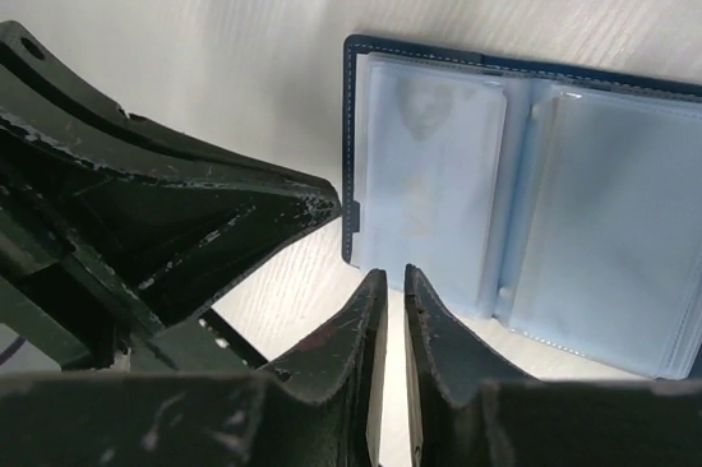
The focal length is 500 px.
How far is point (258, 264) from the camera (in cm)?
19.2
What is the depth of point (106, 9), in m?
0.27
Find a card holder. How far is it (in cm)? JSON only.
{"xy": [600, 212], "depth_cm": 16.6}
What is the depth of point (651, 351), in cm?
17.2
